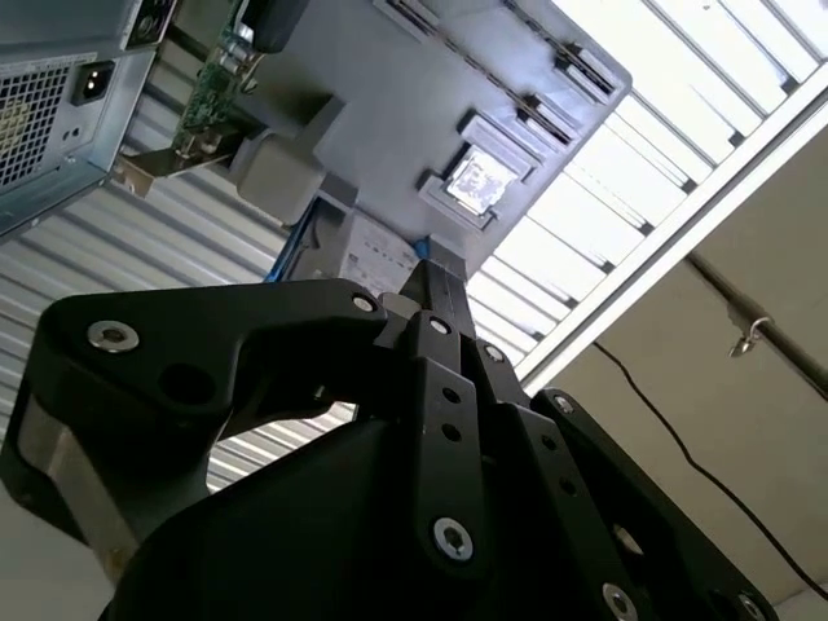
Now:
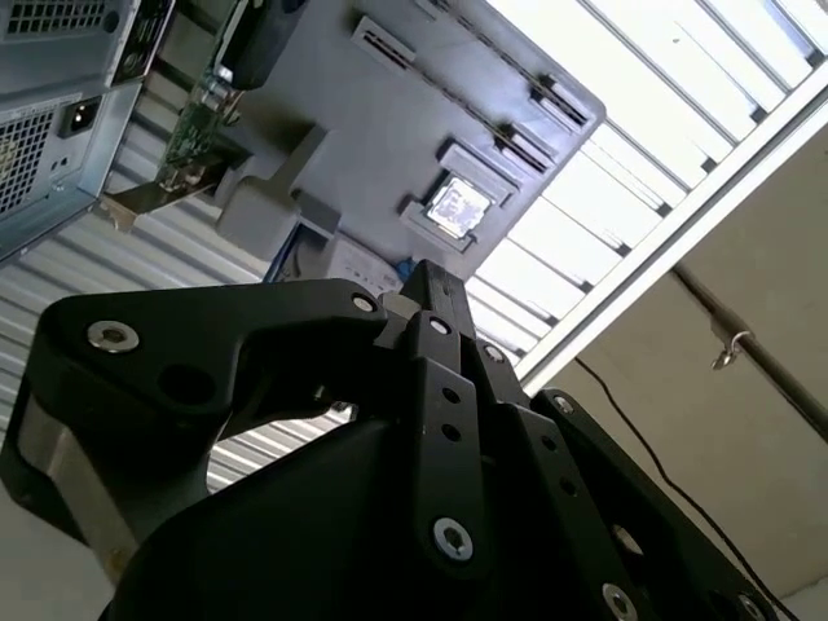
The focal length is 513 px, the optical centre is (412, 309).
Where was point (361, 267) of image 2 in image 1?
[380, 243]
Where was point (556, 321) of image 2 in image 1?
[576, 303]
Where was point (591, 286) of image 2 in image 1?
[613, 266]
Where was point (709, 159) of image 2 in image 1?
[737, 133]
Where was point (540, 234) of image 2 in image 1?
[560, 212]
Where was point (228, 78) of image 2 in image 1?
[248, 38]
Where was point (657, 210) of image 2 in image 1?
[682, 186]
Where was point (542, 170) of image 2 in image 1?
[567, 141]
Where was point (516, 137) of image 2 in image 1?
[541, 107]
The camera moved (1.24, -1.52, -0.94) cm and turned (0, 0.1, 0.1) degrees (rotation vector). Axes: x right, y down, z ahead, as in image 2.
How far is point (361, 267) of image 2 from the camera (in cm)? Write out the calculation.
Same point in image 1: (380, 243)
Lens distortion: small
Corrected for the turn = (380, 243) rotated by (0, -0.1, -0.1) degrees = (379, 243)
Shift in y = 243 - 267 = -24 px
Pixels from centre = 243 - 309 = -66 px
Depth = (focal length × move down - pixels from centre × move ahead) / shift = (513 × (-1.52) - (-66) × (-0.94)) / (-24) = (-779.76 - 62.04) / (-24) = -841.8 / (-24) = 35.1 cm
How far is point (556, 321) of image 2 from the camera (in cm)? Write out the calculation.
Same point in image 1: (576, 303)
Lens distortion: small
Corrected for the turn = (576, 303) rotated by (0, -0.1, -0.1) degrees = (575, 303)
Shift in x = 575 - 556 = 19 px
Pixels from centre = 575 - 412 = 163 px
Depth = (focal length × move right - pixels from centre × move ahead) / shift = (513 × 1.24 - 163 × (-0.94)) / 19 = (636.12 - (-153.22)) / 19 = 789.34 / 19 = 41.5 cm
